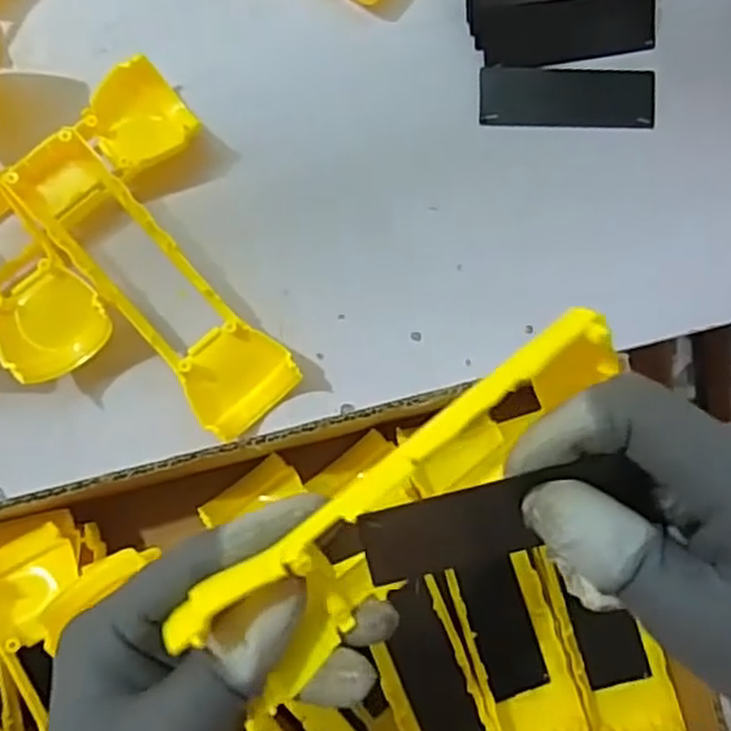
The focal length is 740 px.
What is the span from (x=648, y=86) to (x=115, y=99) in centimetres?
27.8

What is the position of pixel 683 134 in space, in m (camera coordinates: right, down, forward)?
(0.172, -0.125, 0.395)

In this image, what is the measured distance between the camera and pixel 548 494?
209 mm

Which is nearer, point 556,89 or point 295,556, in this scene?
point 295,556

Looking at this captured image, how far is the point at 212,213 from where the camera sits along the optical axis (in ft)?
1.27

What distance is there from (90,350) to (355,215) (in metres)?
0.15

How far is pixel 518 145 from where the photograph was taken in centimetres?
39.1

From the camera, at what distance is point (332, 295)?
384mm

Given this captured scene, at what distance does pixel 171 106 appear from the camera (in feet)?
1.26

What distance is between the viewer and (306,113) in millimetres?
391

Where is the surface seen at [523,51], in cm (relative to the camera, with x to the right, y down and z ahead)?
(8.4, -16.7, 39.0)

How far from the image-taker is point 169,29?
40.0 cm

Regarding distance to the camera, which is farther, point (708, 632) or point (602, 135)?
point (602, 135)

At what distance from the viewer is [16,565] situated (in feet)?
1.18

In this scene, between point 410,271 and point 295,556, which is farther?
point 410,271

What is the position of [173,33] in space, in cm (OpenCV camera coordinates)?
(-10.3, -17.9, 39.9)

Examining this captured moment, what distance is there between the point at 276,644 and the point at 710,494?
5.15 inches

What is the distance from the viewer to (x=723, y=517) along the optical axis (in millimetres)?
197

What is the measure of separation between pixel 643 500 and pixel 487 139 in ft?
0.78

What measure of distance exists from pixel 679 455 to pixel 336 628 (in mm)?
118

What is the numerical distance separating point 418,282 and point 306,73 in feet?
0.42
